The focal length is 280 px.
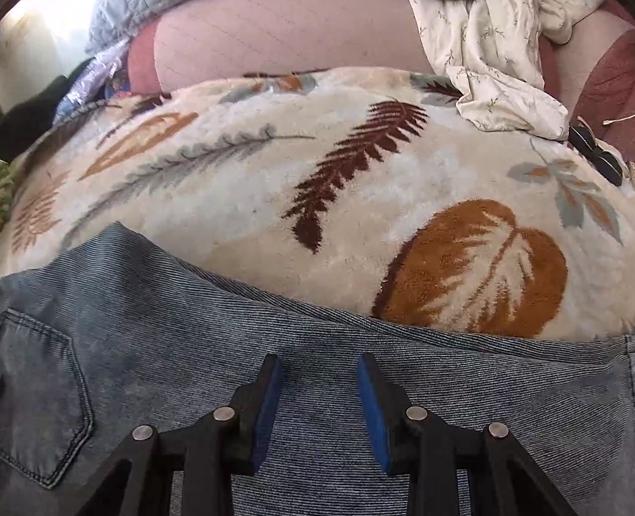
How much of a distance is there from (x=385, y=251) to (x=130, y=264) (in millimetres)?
145

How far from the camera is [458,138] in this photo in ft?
0.764

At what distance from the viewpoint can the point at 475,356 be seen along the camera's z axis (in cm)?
10.8

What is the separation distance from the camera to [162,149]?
25.1 centimetres

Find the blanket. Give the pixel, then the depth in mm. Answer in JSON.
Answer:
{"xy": [357, 187], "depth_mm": 190}

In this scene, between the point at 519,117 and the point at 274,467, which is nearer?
the point at 274,467

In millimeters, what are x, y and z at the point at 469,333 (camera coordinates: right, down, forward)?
(79, 37, 123)

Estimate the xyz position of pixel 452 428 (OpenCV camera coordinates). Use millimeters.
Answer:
(41, 49, 64)

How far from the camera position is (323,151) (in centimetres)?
21.7

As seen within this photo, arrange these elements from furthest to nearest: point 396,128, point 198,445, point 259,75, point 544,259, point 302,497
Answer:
1. point 259,75
2. point 396,128
3. point 544,259
4. point 302,497
5. point 198,445

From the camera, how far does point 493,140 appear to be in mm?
234

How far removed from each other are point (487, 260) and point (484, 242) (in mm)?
14

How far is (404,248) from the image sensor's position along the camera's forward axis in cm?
16.1

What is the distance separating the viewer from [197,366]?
0.111m

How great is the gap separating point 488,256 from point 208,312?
0.549ft

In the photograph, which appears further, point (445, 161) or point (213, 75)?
point (213, 75)

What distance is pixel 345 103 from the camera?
272 millimetres

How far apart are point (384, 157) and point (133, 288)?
0.198m
